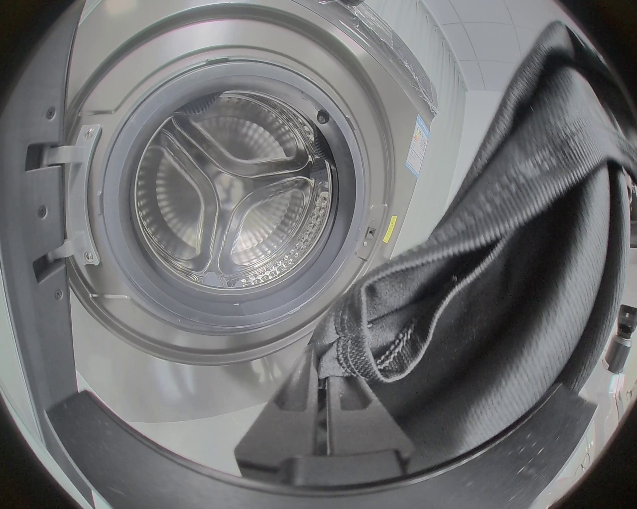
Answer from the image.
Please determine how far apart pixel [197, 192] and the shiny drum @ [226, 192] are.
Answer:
about 6.8 cm
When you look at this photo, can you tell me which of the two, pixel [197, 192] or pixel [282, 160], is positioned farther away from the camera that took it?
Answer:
pixel [282, 160]
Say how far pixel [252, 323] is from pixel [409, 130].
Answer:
about 40.5 cm
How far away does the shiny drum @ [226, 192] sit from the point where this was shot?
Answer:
about 37.6 cm
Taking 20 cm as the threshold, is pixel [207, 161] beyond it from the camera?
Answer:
yes
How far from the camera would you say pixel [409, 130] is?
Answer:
about 24.1 cm
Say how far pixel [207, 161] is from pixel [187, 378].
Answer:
about 42.9 cm
